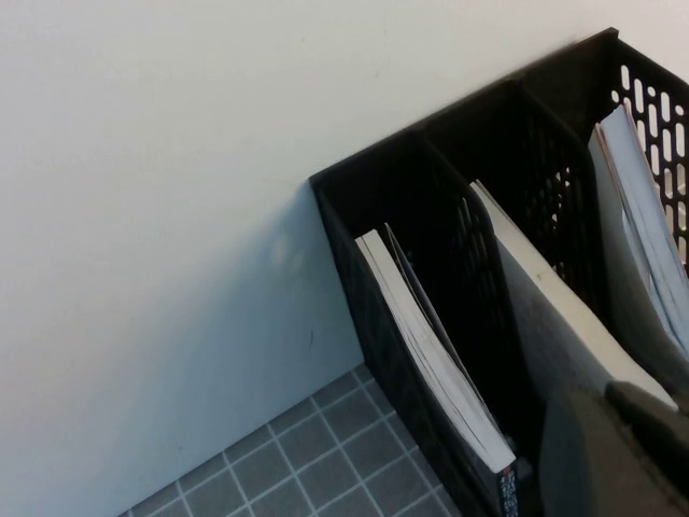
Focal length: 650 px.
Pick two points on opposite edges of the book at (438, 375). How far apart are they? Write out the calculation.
True size ≈ 2.4 cm
Edge pixels: (424, 384), (461, 363)
Size in pixels = √((461 - 424)² + (384 - 363)²) = 43 px
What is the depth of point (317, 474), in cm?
62.5
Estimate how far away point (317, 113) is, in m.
0.409
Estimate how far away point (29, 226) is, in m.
0.366
